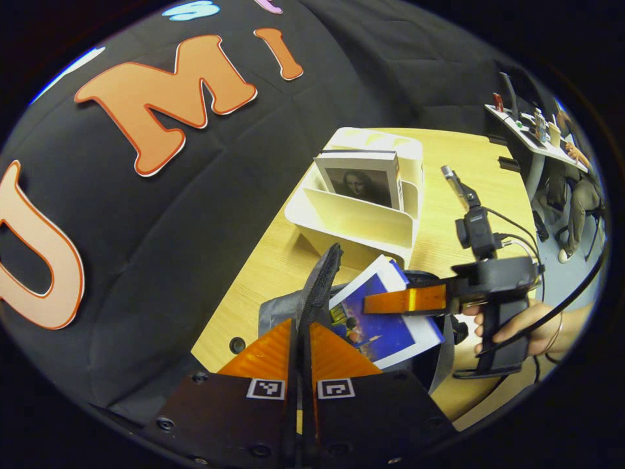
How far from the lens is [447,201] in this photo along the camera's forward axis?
0.48 metres

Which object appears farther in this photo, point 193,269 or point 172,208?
point 193,269

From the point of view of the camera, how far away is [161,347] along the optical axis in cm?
37.0

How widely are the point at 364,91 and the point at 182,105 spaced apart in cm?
88.4

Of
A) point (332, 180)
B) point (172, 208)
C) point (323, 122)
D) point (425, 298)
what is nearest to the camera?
point (425, 298)

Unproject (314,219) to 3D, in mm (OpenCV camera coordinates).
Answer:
(4, -40, 479)

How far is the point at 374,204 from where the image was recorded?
39.0 centimetres

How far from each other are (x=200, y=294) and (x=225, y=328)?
0.451 ft

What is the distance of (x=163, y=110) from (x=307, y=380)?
1.503ft

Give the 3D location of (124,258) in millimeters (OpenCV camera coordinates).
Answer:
(-358, 52, 272)

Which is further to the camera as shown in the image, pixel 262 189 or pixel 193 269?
pixel 262 189

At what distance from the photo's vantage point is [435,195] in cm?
50.5

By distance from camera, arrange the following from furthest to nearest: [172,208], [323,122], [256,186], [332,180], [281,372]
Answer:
[323,122], [256,186], [332,180], [172,208], [281,372]

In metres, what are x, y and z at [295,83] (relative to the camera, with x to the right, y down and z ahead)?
(-0.042, -0.573, 0.519)

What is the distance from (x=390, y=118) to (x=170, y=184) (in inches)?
46.25

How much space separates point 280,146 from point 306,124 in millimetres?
185

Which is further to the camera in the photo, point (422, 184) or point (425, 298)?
point (422, 184)

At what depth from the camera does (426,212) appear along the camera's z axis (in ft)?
1.60

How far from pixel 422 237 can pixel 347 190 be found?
22.2cm

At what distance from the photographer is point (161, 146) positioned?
0.28 m

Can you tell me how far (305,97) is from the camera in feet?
1.94

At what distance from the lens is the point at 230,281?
1.896 ft

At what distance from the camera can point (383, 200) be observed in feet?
1.30
